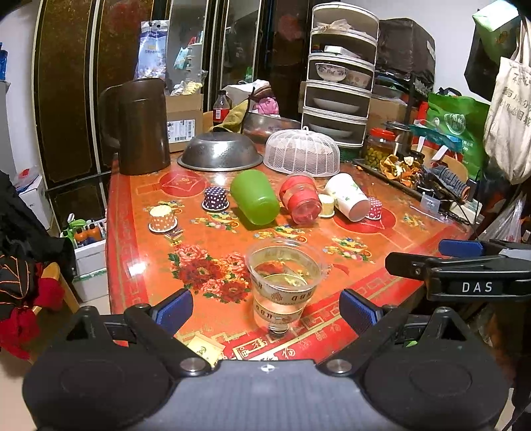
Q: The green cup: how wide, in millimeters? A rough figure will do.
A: 64 mm
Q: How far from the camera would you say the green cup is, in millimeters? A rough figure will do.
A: 379 mm
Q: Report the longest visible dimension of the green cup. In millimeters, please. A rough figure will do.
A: 100 mm
